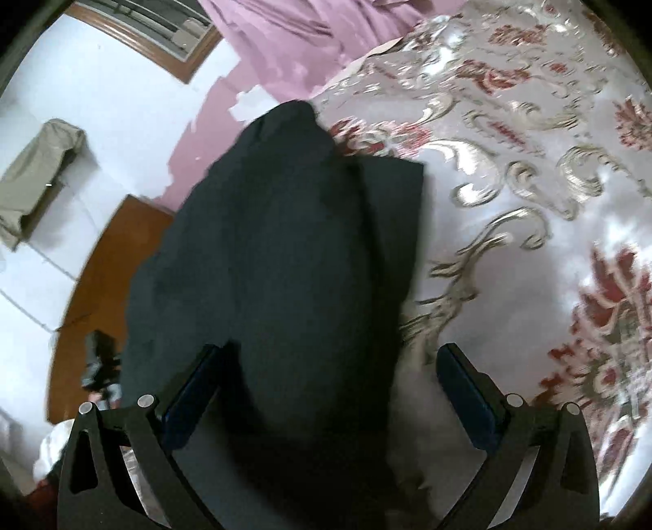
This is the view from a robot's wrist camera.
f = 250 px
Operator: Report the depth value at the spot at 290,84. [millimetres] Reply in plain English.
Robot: About 727 mm.
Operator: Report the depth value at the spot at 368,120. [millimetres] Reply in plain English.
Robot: About 194 mm.
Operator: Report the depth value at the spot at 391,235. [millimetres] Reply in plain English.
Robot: About 122 mm.
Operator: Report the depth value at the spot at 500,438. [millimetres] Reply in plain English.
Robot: About 46 mm.
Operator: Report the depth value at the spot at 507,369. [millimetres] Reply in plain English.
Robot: About 73 mm.
